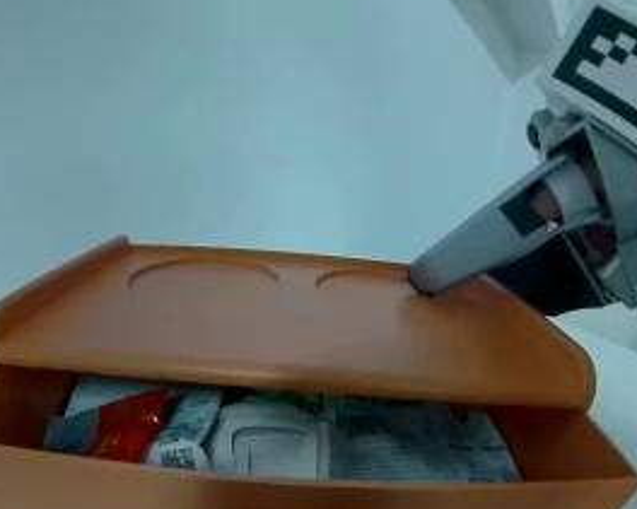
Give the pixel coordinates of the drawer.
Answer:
(249,505)

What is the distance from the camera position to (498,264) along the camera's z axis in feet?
0.561

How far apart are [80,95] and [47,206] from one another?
0.106m

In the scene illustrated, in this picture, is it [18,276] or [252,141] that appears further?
[252,141]

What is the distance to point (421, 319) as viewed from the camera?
0.164 m

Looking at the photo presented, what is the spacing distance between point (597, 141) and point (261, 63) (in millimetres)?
417

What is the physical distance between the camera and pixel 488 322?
0.566ft

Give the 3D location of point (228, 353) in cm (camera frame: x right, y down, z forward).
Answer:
(-3.1, 3.2, 11.7)

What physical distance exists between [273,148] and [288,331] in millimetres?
416

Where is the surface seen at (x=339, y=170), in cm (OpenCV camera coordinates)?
(3.4, -14.0, 63.0)

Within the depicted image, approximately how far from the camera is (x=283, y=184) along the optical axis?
0.540m

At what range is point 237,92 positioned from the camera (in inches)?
17.63

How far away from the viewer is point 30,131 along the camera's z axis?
0.909ft

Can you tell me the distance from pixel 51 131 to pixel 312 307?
0.300 metres

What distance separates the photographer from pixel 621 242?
149mm

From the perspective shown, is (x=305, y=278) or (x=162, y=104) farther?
(x=162, y=104)

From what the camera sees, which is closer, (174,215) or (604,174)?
(604,174)

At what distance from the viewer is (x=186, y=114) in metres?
0.401
